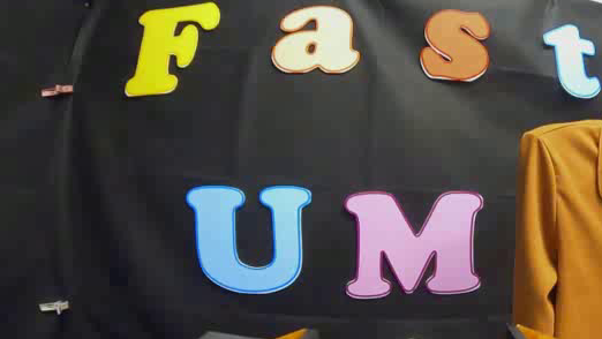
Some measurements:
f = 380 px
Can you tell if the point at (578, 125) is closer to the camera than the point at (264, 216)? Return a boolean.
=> true
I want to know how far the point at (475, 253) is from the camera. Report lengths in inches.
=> 34.2 in.
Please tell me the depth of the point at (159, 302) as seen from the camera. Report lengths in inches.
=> The point at (159, 302) sits about 36.4 in away.
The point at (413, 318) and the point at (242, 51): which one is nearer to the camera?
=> The point at (413, 318), it seems.
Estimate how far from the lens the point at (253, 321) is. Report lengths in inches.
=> Around 35.3 in.
